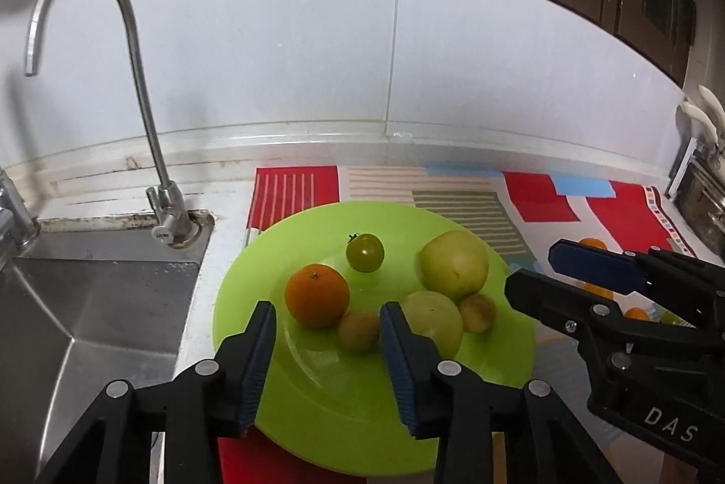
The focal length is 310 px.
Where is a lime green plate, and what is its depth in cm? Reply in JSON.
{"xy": [331, 413], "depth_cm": 14.7}
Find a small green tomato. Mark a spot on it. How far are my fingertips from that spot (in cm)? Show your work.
Where the fingertips would meet: pixel (326, 312), depth: about 13.1 cm
Small green tomato: pixel (364, 252), depth: about 22.3 cm
Forward = object depth - fingertip depth = 22.3 - 13.1 = 9.2 cm
Right of the fingertips: about 2.7 cm
Down from the fingertips: about -1.9 cm
Distance = sqrt(forward^2 + right^2 + down^2) = sqrt(9.2^2 + 2.7^2 + (-1.9)^2) = 9.8 cm
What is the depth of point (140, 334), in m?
0.21
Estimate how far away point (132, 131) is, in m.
0.30
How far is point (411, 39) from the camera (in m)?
0.26
